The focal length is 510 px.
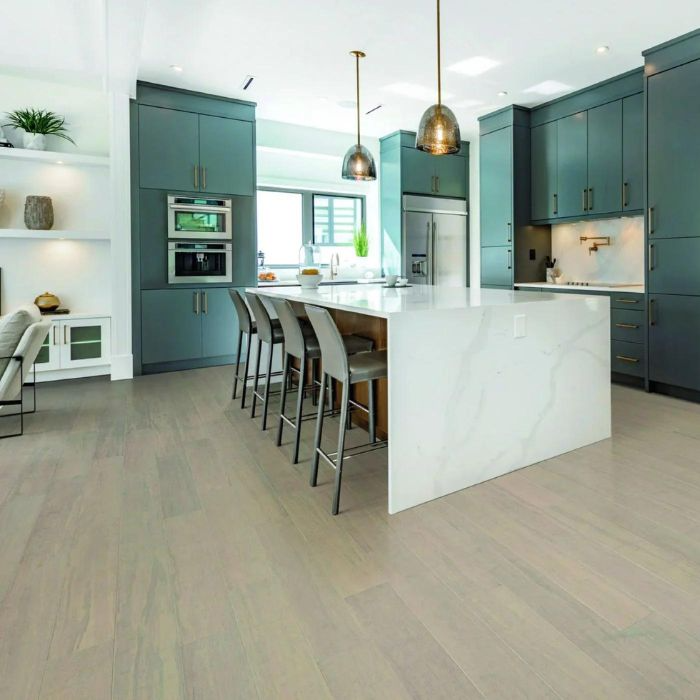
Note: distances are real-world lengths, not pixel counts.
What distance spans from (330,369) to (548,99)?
4.51 metres

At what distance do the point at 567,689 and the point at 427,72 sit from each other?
4.74 metres

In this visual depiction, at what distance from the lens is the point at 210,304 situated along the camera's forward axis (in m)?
5.45

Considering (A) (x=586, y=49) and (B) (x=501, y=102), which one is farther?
(B) (x=501, y=102)

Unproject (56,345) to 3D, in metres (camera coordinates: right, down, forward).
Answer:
(-2.71, -0.04, 4.76)

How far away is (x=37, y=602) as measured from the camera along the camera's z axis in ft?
5.41

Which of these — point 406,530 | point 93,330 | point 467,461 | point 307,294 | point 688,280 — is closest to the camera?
point 406,530

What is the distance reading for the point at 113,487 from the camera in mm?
2527

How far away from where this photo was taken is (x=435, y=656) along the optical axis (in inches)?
55.3

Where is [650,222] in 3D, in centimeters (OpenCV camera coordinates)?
(249, -106, 427)

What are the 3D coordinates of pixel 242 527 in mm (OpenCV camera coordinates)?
(-444, 734, 2129)

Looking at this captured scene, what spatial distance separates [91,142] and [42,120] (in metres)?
0.46

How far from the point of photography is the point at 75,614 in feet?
5.20

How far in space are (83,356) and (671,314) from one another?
5.21 meters

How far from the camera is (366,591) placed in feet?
5.57

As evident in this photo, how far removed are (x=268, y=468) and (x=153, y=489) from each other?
578 millimetres

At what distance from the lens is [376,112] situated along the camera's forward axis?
18.9 ft

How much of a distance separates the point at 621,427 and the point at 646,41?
119 inches

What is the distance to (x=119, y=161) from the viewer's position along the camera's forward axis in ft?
16.1

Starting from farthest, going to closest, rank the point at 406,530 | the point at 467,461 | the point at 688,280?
the point at 688,280, the point at 467,461, the point at 406,530

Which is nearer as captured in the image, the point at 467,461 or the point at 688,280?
the point at 467,461

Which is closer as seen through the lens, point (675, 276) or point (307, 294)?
point (307, 294)

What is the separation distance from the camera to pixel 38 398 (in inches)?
167
